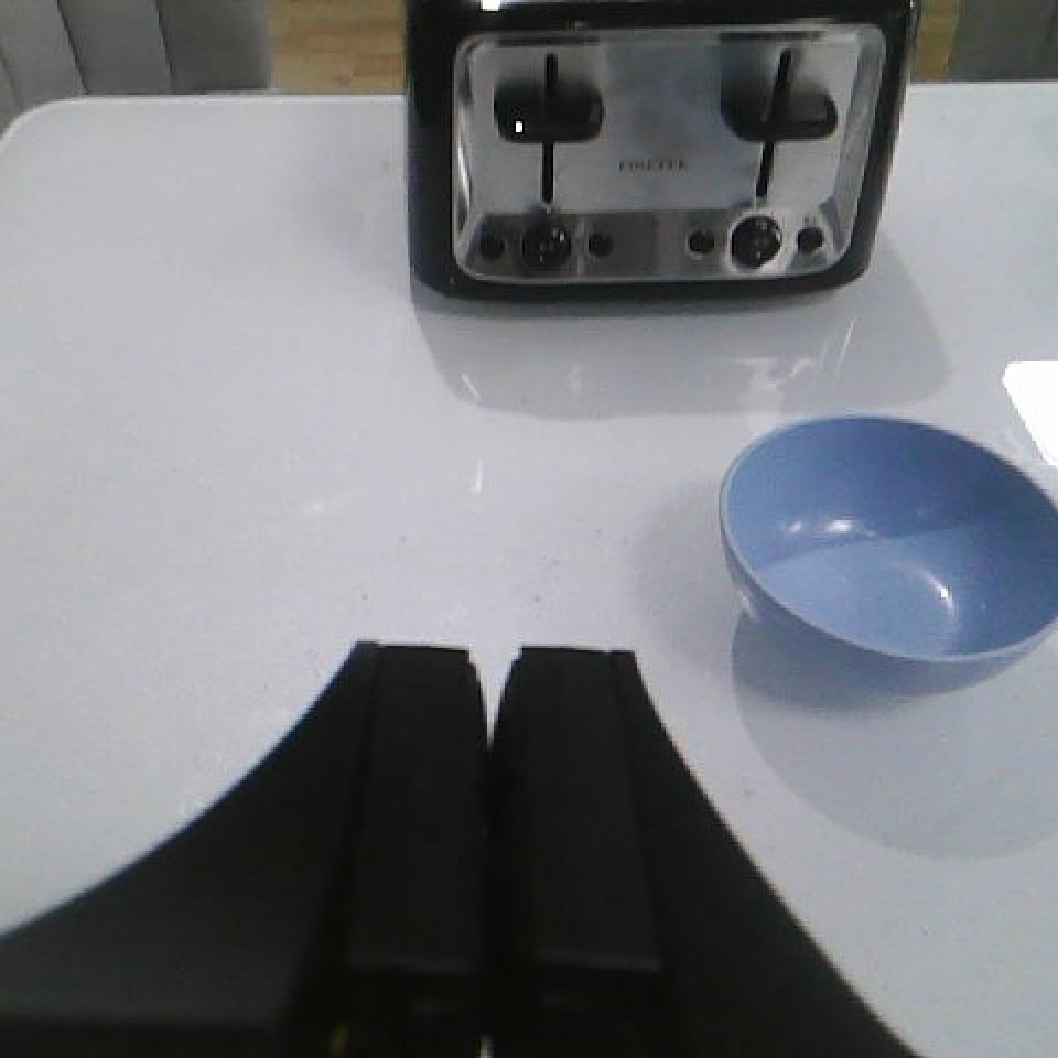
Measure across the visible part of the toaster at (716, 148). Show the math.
Actual size ≈ 25.3 cm
Edge pixels: (408, 148), (891, 148)
Size in the image = 891 - 408 = 483 px
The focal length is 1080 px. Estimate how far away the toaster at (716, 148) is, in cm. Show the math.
Distance = focal length * actual size / size in the image = 1080 * 25.3 / 483 = 56.6 cm
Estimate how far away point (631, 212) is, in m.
0.59
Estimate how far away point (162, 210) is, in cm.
71.6
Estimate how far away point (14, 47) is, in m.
1.36
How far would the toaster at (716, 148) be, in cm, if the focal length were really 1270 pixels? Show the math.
Distance = focal length * actual size / size in the image = 1270 * 25.3 / 483 = 66.5 cm
